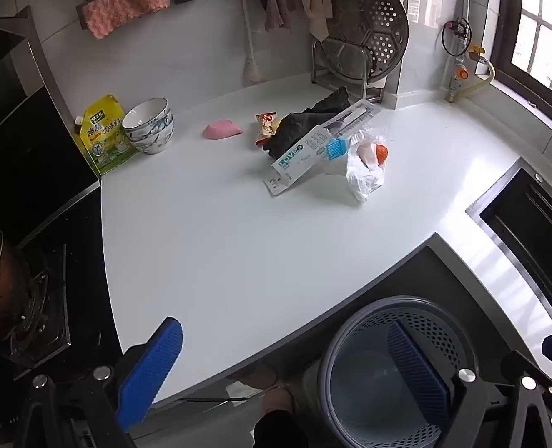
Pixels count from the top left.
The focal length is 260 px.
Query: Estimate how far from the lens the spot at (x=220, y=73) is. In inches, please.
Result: Around 22.8in.
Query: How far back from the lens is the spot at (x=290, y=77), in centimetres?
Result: Maybe 67.8cm.
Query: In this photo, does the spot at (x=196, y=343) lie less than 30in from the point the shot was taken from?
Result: yes
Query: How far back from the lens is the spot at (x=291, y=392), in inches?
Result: The spot at (x=291, y=392) sits about 31.9in away.
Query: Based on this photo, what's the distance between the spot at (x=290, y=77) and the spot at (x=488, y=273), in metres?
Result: Around 0.704m.
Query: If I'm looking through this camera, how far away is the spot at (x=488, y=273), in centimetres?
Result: Looks like 28.5cm.
